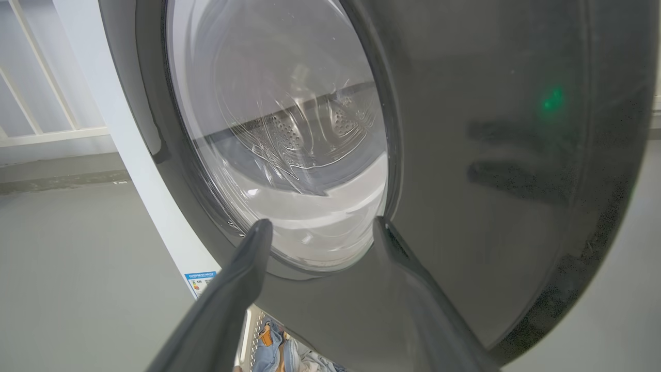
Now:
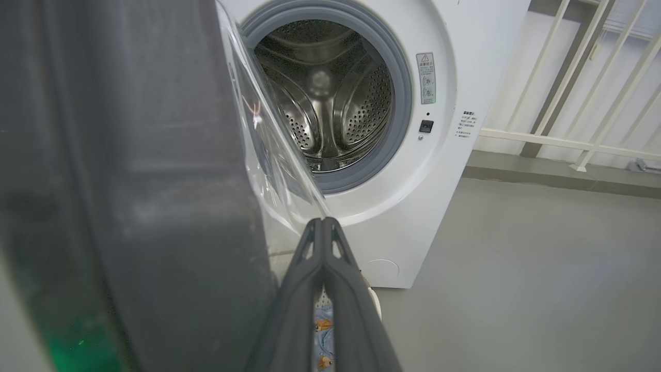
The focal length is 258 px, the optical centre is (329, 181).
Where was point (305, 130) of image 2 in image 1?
[294, 130]
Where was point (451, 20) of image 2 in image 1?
out of view
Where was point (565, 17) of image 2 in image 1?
out of view
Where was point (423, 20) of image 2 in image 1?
out of view
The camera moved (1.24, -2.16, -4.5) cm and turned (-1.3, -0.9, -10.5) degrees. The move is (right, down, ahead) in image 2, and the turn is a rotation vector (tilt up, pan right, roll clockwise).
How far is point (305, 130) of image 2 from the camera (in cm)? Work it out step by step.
In image 1: (294, 130)
Lens distortion: small
Without the rotation = (294, 130) rotated by (1.3, 0.9, 10.5) degrees = (308, 119)
Parallax in y = 119 - 130 = -11 px
Pixels from centre = 119 - 181 = -62 px
Depth = (focal length · move down - pixels from centre · move ahead) / parallax = (258 · (-2.16) - (-62) · (-4.5)) / (-11) = (-557.28 - 279) / (-11) = -836.28 / (-11) = 76.0 cm
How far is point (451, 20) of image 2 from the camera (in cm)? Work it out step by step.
In image 1: out of view, so can't triangulate
Depth ≈ 34.6 cm
